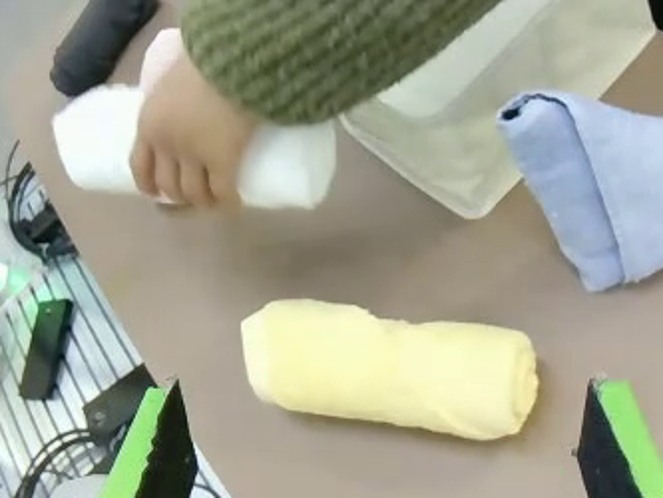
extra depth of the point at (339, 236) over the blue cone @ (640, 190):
8.5 in
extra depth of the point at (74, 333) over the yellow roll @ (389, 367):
18.4 in
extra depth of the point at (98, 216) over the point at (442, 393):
13.8 in
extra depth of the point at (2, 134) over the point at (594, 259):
87.0 in
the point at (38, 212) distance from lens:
43.8 in
